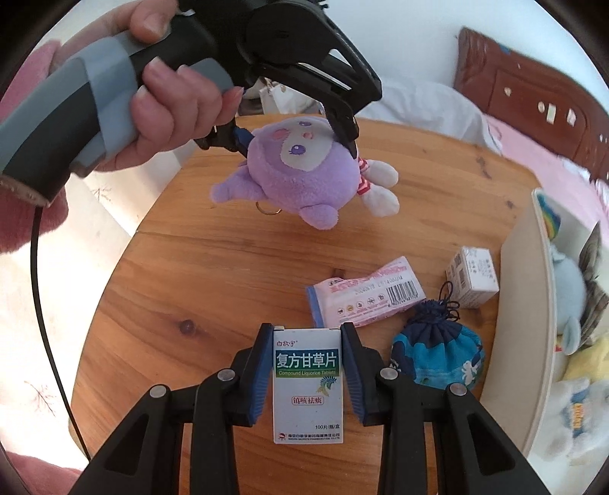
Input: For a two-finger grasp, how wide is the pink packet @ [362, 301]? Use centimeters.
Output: About 3.3 cm, judging by the image.
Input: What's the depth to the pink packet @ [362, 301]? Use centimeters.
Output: Close to 16.7 cm.
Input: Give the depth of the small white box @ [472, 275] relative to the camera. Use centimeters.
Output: The small white box @ [472, 275] sits about 15.1 cm away.
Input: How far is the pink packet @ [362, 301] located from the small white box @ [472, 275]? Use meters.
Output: Somewhere around 0.092 m.
